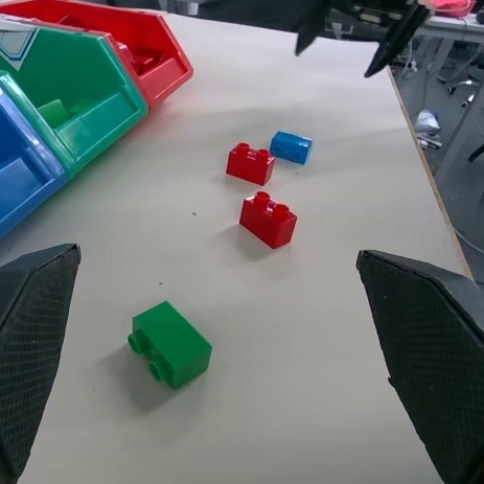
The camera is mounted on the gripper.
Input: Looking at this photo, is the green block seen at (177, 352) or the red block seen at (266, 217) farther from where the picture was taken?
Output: the red block
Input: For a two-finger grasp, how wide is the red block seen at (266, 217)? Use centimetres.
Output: The red block seen at (266, 217): about 3.4 cm.
